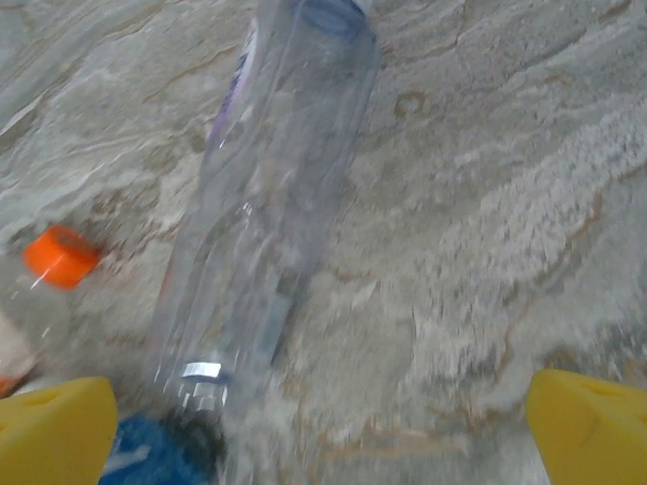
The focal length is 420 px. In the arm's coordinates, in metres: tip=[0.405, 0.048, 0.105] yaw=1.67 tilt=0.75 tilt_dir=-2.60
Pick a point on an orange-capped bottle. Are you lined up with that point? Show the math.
Orange-capped bottle: at (20, 309)
Where the gripper would land if lowered straight down: (398, 363)
Offset right in the picture ≈ -0.182 m
Offset up in the picture ≈ 0.027 m
Picture right, in the arm's axes = (cos(yaw), sin(yaw)) = (cos(1.67), sin(1.67)) = (-0.099, 0.995)
Picture up, in the arm's axes = (-sin(yaw), cos(yaw)) = (-0.995, -0.099)
Move = offset right × picture right + offset up × picture up = -0.182 × (-0.099, 0.995) + 0.027 × (-0.995, -0.099) = (-0.009, -0.184) m
Goal = tip + move = (0.405, 0.048) + (-0.009, -0.184) = (0.396, -0.136) m
Distance to move = √((-0.009)² + (-0.184)²) = 0.184 m
Lined up (within 0.02 m)? 0.184 ≥ 0.02, so no
